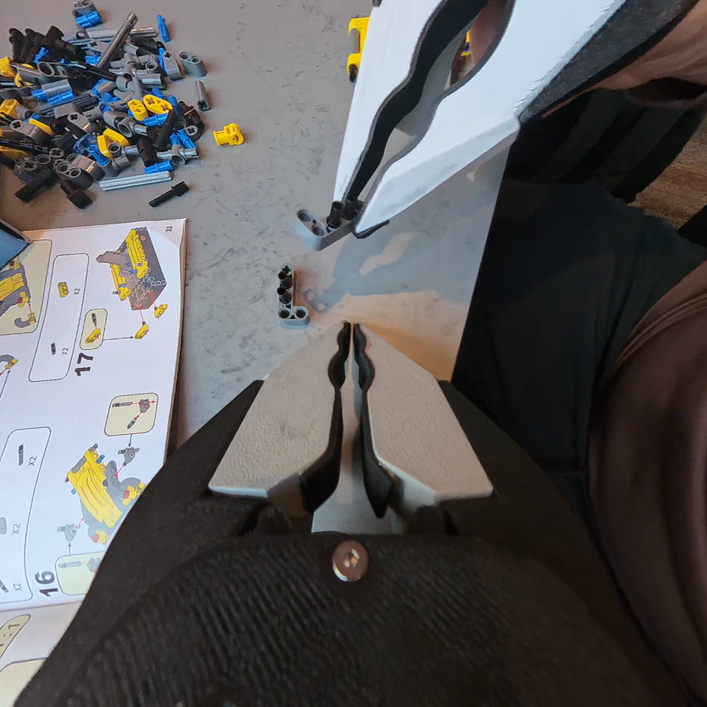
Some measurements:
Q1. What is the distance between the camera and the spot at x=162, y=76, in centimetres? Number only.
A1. 19.3

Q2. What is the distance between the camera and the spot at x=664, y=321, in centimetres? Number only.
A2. 23.8

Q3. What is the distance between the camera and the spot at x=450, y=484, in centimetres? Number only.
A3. 6.6

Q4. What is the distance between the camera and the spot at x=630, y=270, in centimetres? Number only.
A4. 25.7

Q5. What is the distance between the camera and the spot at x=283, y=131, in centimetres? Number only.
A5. 18.5

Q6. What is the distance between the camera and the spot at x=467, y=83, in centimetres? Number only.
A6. 9.4

